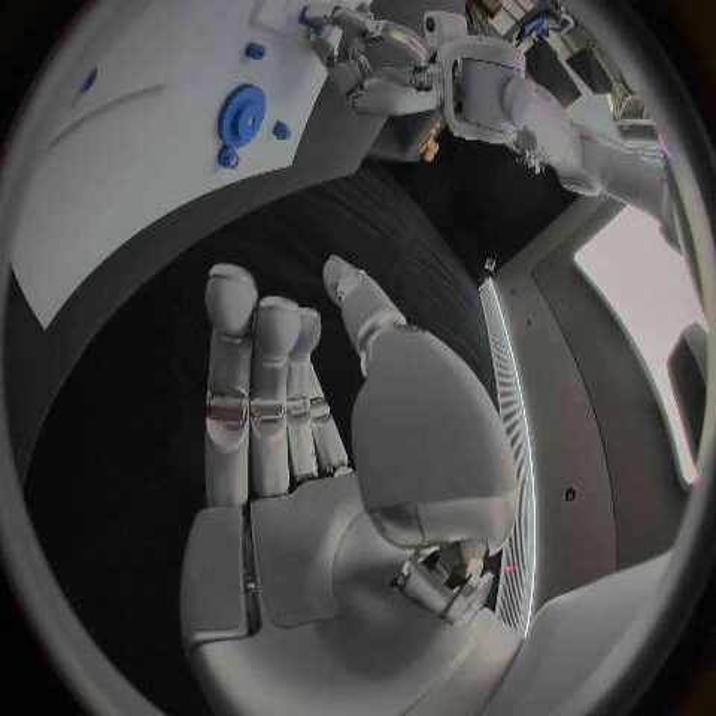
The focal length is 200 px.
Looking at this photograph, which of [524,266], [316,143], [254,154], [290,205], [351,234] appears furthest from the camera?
[524,266]

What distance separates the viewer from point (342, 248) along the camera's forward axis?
3.543ft

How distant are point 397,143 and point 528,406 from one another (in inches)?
74.84

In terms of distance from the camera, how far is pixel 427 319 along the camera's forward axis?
4.263 feet

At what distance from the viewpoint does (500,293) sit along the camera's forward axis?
210.5 cm

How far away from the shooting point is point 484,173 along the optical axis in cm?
169.7

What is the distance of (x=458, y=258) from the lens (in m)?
2.401

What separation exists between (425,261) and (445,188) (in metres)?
1.161

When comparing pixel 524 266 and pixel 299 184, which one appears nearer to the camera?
pixel 299 184

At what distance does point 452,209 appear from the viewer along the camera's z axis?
2117 mm

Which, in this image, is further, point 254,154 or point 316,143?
point 316,143

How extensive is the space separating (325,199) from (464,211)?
1952 millimetres

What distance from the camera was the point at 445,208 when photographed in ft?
7.041

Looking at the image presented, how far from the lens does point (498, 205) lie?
5.951ft

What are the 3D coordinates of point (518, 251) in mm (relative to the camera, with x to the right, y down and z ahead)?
(2233, -1139, 1996)

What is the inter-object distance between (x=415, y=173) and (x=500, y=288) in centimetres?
160.3

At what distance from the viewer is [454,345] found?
139.8 cm

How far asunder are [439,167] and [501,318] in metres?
1.634

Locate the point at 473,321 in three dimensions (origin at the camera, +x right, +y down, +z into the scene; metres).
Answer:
(1.267, -0.300, 1.852)

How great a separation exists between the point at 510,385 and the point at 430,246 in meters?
1.367

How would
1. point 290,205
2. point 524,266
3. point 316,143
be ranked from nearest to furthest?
point 316,143 → point 290,205 → point 524,266

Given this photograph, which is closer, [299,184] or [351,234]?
[299,184]

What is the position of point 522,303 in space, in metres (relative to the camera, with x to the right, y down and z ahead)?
(1.912, -0.482, 1.731)
